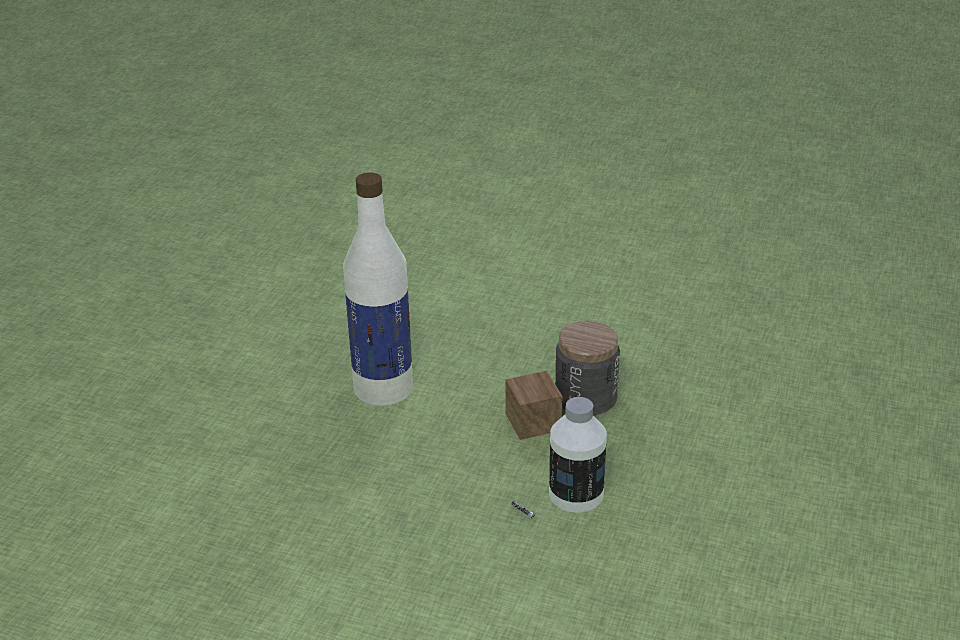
**Question:** Find the distance between point <435, 478> and the jar near <588, 364>.
**Answer:** 0.2m

**Question:** So which is further, point <419, 241> or the block near <532, 404>?
**Answer:** point <419, 241>

**Question:** What depth would a depth sensor at the camera report for the bottle near <577, 458>?
**Answer:** 1.4m

**Question:** If I'm looking through this camera, how far away is the jar near <588, 364>?
**Answer:** 1.6m

